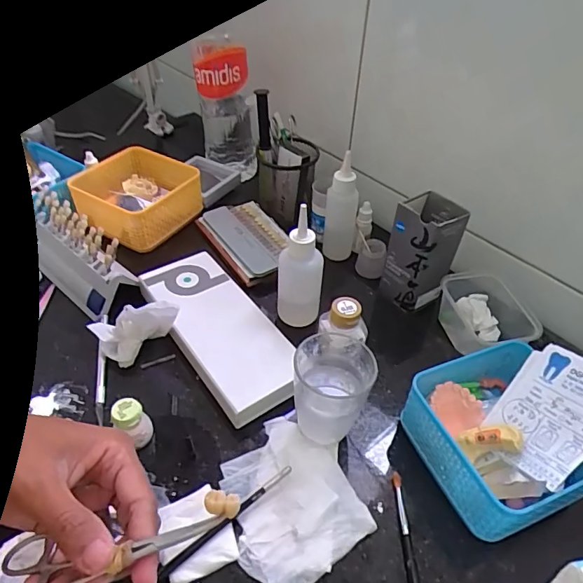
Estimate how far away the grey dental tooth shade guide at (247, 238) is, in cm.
62.0
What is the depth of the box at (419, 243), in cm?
54.8
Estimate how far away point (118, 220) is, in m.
0.614
